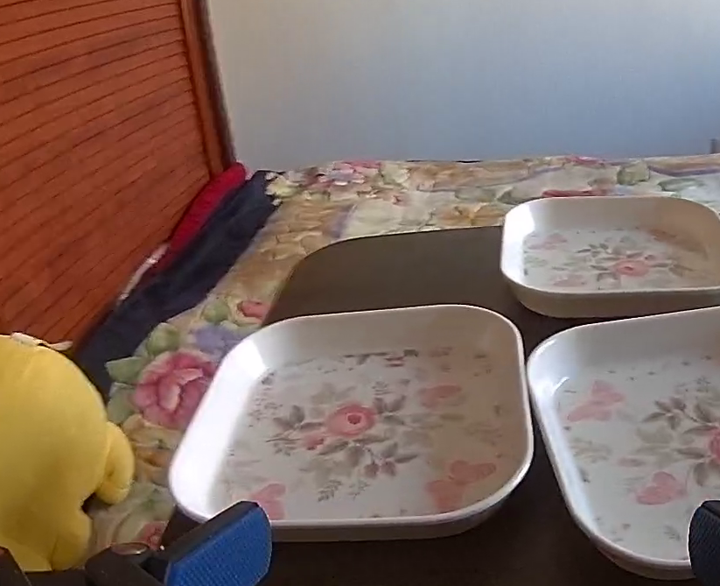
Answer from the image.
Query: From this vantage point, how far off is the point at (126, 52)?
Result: 101.1 cm
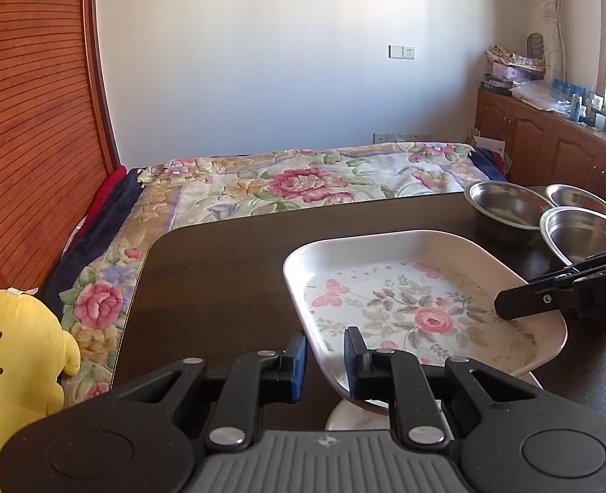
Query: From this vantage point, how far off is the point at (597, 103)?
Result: 119.2 cm
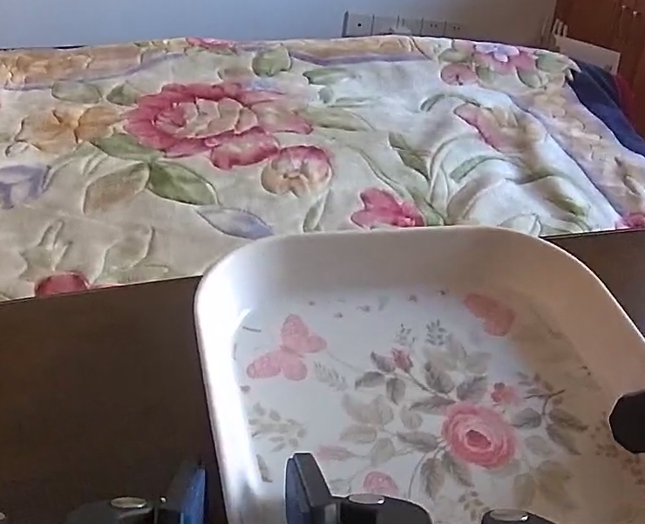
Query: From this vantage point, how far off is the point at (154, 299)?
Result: 22.5 cm
